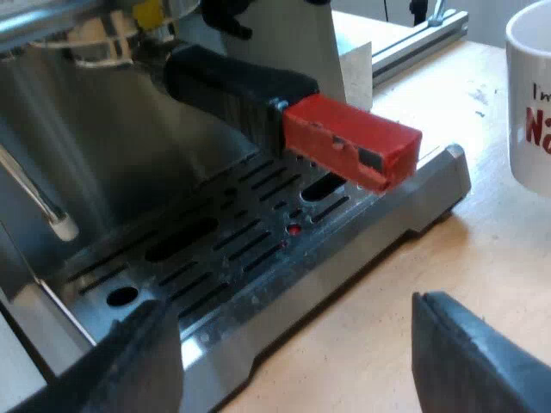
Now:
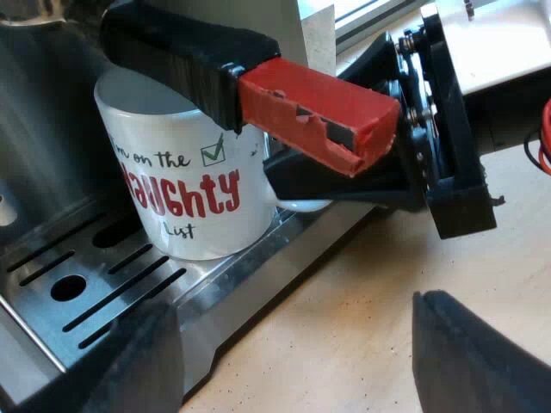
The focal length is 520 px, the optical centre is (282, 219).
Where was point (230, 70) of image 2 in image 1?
[276, 105]
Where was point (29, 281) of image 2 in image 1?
[87, 290]
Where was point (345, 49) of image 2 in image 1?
[383, 81]
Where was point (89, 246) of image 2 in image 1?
[141, 260]
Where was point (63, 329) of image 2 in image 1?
hidden
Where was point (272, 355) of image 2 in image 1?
[308, 366]
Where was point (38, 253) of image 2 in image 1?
[93, 267]
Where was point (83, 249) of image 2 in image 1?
[135, 263]
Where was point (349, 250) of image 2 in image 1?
[382, 269]
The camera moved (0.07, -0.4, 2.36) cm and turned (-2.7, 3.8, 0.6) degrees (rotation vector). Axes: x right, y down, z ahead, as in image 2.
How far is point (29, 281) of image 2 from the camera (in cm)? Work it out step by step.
Same point in image 1: (87, 290)
Lens distortion: small
Without the rotation = (87, 290) rotated by (2.7, -3.8, -0.6) degrees = (48, 269)
Disparity in x = 48 − 29 = 19 px
Pixels from centre = 48 − 282 = -234 px
Depth = (focal length × move right − pixels from centre × move ahead) / disparity = (520 × 0.07 − (-234) × 2.36) / 19 = (36.4 − (-552.24)) / 19 = 588.64 / 19 = 31.0 cm
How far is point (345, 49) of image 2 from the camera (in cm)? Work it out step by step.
Same point in image 1: (383, 81)
Lens distortion: small
Without the rotation = (383, 81) rotated by (2.7, -3.8, -0.6) degrees = (347, 55)
Disparity in y = 55 − 49 = 6 px, too small to triangulate
Depth ≈ 59.8 cm
